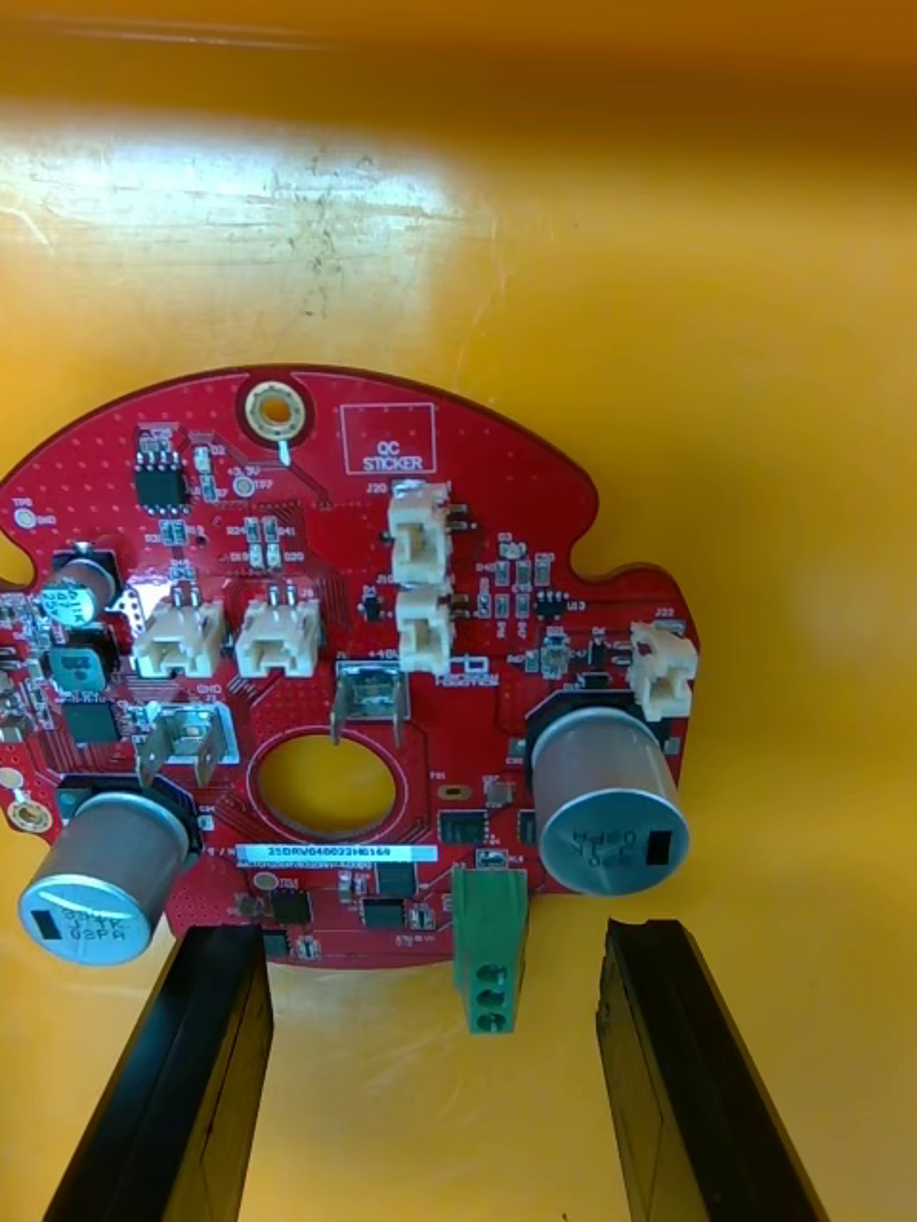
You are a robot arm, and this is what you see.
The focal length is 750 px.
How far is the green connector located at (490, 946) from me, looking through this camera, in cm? Around 9.9 centimeters
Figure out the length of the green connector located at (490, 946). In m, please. Around 0.022 meters
